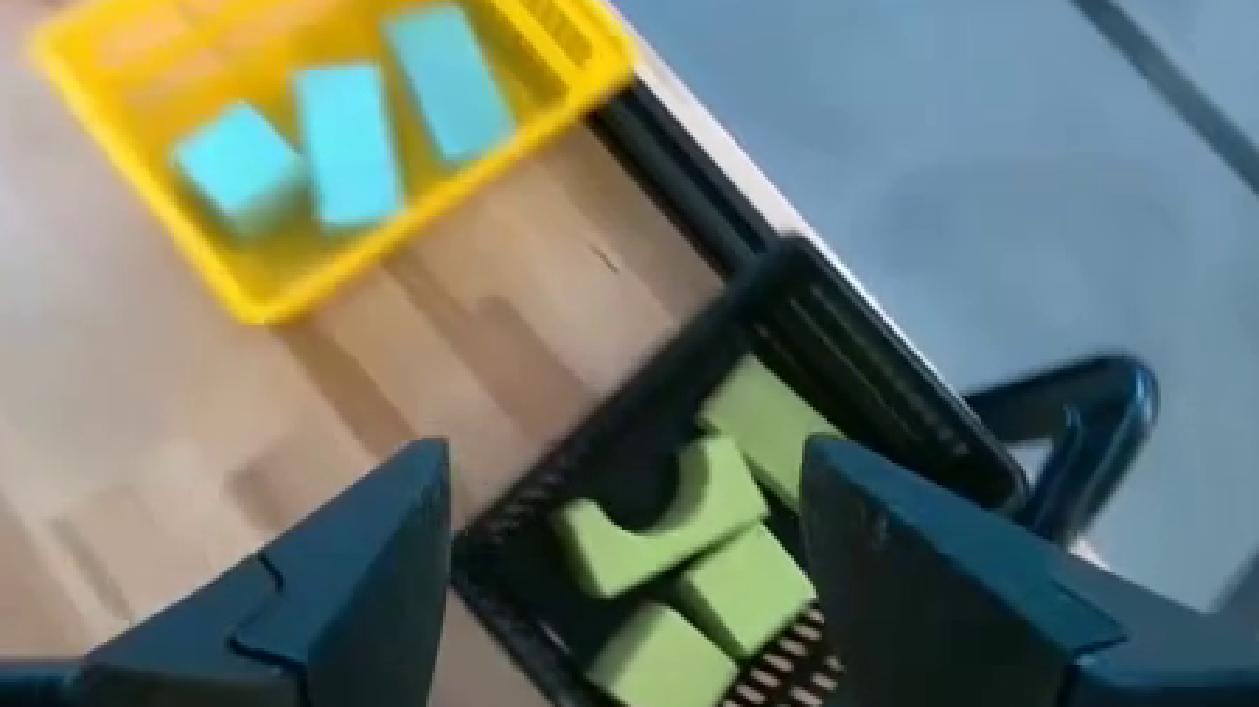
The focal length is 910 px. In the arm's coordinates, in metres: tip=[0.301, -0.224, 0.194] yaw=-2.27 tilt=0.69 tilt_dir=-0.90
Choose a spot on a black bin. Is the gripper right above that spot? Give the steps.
Black bin: at (679, 568)
Going straight down, the gripper lands at: (488, 564)
Gap right in the image ≈ 0.061 m
Gap up in the image ≈ -0.001 m
Image right, in the arm's axes = (cos(yaw), sin(yaw)) = (cos(-2.27), sin(-2.27)) = (-0.644, -0.765)
Image up, in the arm's axes = (-sin(yaw), cos(yaw)) = (0.765, -0.644)
Move = gap right × image right + gap up × image up = 0.061 × (-0.644, -0.765) + (-0.001) × (0.765, -0.644) = (-0.040, -0.046) m
Goal = tip + move = (0.301, -0.224) + (-0.040, -0.046) = (0.261, -0.270) m
Length of the move = √((-0.040)² + (-0.046)²) = 0.061 m
Lined up (within 0.02 m)? 0.061 ≥ 0.02, so no
